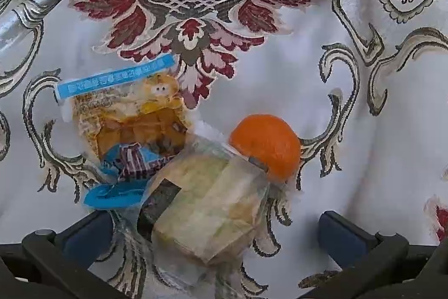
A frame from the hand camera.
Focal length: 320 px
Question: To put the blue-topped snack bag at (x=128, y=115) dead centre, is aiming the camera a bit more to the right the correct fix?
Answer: No.

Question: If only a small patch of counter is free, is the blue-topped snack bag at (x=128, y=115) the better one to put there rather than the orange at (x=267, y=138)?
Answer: No.

